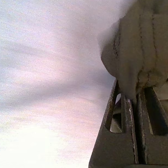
How far does the spot at [58, 128] sit from the spot at [21, 128]?
A) 63 mm
B) 34 mm
B) 34 mm
At what distance from the camera does the spot at [58, 128] appear?
A) 276 mm
B) 422 mm
C) 180 mm
D) 118 mm
C) 180 mm
Find the real distance, not the image one, between the spot at [4, 46] and the spot at [84, 41].
A) 65 mm
B) 30 mm
A) 65 mm
How far does the camera sit from the spot at [69, 14]?
A) 78 mm
B) 110 mm
C) 155 mm
D) 55 mm
C) 155 mm
Could you estimate how far the spot at [21, 128] is from the camera?
A) 81 mm
B) 177 mm
C) 388 mm
B) 177 mm
the depth at the spot at [4, 46]?
A) 269 mm
B) 159 mm
C) 94 mm
D) 55 mm
B) 159 mm
The spot at [7, 80] — depth?
A) 162 mm
B) 230 mm
A) 162 mm
Give me the range from the camera to the spot at [84, 41].
A) 324 mm
B) 162 mm
B) 162 mm
